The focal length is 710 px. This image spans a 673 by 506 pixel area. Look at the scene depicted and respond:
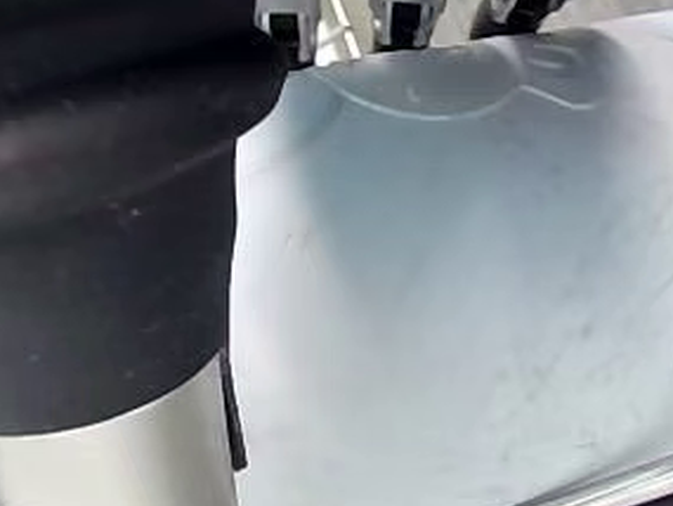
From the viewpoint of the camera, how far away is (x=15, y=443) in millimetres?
64

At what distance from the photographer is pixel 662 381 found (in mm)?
107

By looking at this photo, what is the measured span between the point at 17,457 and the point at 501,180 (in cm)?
7.0

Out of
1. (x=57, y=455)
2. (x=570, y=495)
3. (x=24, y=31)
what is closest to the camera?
(x=24, y=31)

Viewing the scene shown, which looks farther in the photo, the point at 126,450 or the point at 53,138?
the point at 126,450

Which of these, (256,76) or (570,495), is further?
(570,495)

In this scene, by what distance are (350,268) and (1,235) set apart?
0.177 feet

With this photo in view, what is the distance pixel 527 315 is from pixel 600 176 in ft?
0.074

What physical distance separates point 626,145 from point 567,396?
0.037m

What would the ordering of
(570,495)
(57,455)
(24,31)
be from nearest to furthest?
(24,31) < (57,455) < (570,495)

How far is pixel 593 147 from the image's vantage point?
4.04 inches

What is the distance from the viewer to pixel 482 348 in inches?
3.96

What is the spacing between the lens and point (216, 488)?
0.248 feet

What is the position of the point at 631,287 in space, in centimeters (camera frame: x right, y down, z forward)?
(4.3, 0.5, 10.4)

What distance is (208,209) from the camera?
2.38 inches

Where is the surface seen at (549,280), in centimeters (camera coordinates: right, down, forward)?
(3.0, 0.4, 10.2)

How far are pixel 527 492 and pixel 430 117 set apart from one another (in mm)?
59

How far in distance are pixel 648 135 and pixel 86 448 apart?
82 mm

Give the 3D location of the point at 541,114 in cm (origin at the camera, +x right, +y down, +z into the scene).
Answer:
(2.9, -2.0, 10.3)

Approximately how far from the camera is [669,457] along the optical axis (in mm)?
111

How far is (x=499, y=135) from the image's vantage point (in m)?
0.102

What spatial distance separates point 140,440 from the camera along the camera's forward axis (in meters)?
0.067
